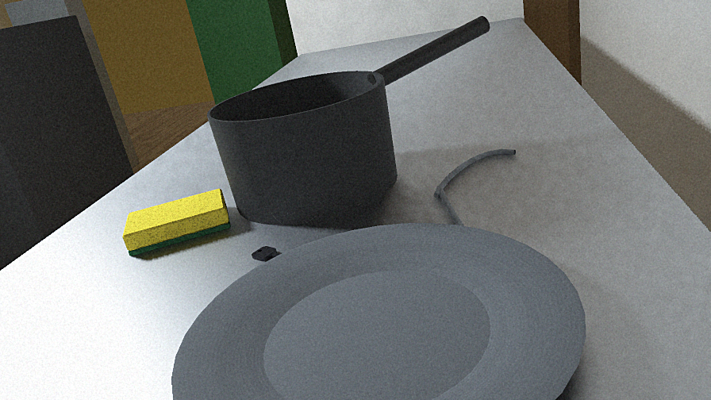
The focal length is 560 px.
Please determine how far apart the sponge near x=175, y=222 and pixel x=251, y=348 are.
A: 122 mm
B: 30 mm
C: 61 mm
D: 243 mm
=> D
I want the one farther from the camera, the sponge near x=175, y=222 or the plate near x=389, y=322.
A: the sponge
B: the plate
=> A
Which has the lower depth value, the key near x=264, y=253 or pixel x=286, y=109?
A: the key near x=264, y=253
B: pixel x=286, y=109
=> A
